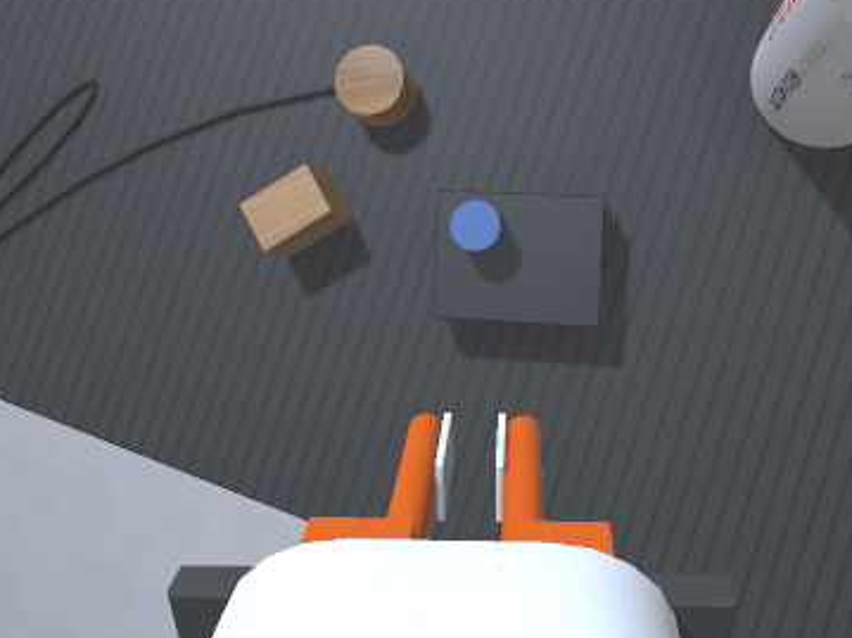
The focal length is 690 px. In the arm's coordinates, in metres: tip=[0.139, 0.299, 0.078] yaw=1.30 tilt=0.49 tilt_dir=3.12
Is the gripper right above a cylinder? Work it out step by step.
Cylinder: pixel (376, 86)
Spot straight below the gripper: (546, 368)
Offset right in the picture ≈ -0.081 m
Offset up in the picture ≈ 0.131 m
Picture right, in the arm's axes = (cos(yaw), sin(yaw)) = (cos(1.30), sin(1.30)) = (0.267, 0.964)
Picture up, in the arm's axes = (-sin(yaw), cos(yaw)) = (-0.964, 0.267)
Move = offset right · picture right + offset up · picture up = -0.081 · (0.267, 0.964) + 0.131 · (-0.964, 0.267) = (-0.148, -0.043) m
Goal = tip + move = (0.139, 0.299) + (-0.148, -0.043) = (-0.009, 0.256) m
Distance to move = √((-0.148)² + (-0.043)²) = 0.154 m
Lined up (within 0.02 m)? 0.154 ≥ 0.02, so no
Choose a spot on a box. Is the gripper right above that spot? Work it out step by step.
Box: pixel (525, 264)
Spot straight below the gripper: (546, 368)
Offset right in the picture ≈ -0.008 m
Offset up in the picture ≈ 0.048 m
Picture right, in the arm's axes = (cos(yaw), sin(yaw)) = (cos(1.30), sin(1.30)) = (0.267, 0.964)
Picture up, in the arm's axes = (-sin(yaw), cos(yaw)) = (-0.964, 0.267)
Move = offset right · picture right + offset up · picture up = -0.008 · (0.267, 0.964) + 0.048 · (-0.964, 0.267) = (-0.048, 0.005) m
Goal = tip + move = (0.139, 0.299) + (-0.048, 0.005) = (0.091, 0.304) m
Distance to move = √((-0.048)² + 0.005²) = 0.048 m
Lined up (within 0.02 m)? 0.048 ≥ 0.02, so no
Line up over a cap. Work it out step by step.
Cap: pixel (478, 226)
Spot straight below the gripper: (546, 368)
Offset right in the picture ≈ -0.026 m
Offset up in the picture ≈ 0.063 m
Picture right, in the arm's axes = (cos(yaw), sin(yaw)) = (cos(1.30), sin(1.30)) = (0.267, 0.964)
Picture up, in the arm's axes = (-sin(yaw), cos(yaw)) = (-0.964, 0.267)
Move = offset right · picture right + offset up · picture up = -0.026 · (0.267, 0.964) + 0.063 · (-0.964, 0.267) = (-0.068, -0.008) m
Goal = tip + move = (0.139, 0.299) + (-0.068, -0.008) = (0.071, 0.291) m
Distance to move = √((-0.068)² + (-0.008)²) = 0.068 m
Lined up to begin with (within 0.02 m)? 0.068 ≥ 0.02, so no
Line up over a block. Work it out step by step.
Block: pixel (297, 212)
Spot straight below the gripper: (546, 368)
Offset right in the picture ≈ -0.113 m
Offset up in the picture ≈ 0.071 m
Picture right, in the arm's axes = (cos(yaw), sin(yaw)) = (cos(1.30), sin(1.30)) = (0.267, 0.964)
Picture up, in the arm's axes = (-sin(yaw), cos(yaw)) = (-0.964, 0.267)
Move = offset right · picture right + offset up · picture up = -0.113 · (0.267, 0.964) + 0.071 · (-0.964, 0.267) = (-0.099, -0.090) m
Goal = tip + move = (0.139, 0.299) + (-0.099, -0.090) = (0.040, 0.209) m
Distance to move = √((-0.099)² + (-0.090)²) = 0.134 m
Lined up to begin with (within 0.02 m)? 0.134 ≥ 0.02, so no
